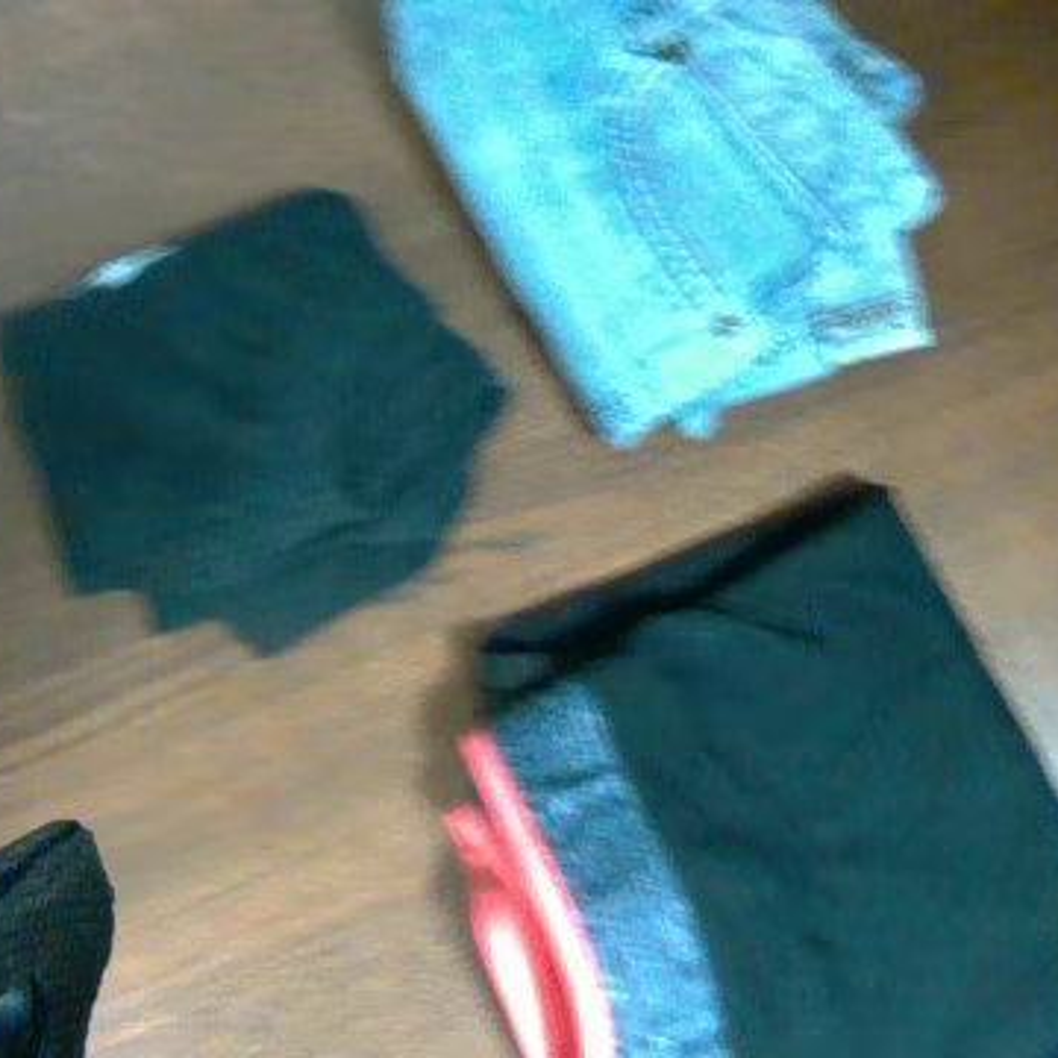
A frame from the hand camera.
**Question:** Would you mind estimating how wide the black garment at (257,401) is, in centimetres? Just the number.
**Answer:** 16.1

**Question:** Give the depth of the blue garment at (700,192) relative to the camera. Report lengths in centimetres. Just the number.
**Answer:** 35.4

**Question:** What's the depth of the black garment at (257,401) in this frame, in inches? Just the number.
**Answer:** 13.5

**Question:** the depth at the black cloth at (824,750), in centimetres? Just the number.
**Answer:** 33.5

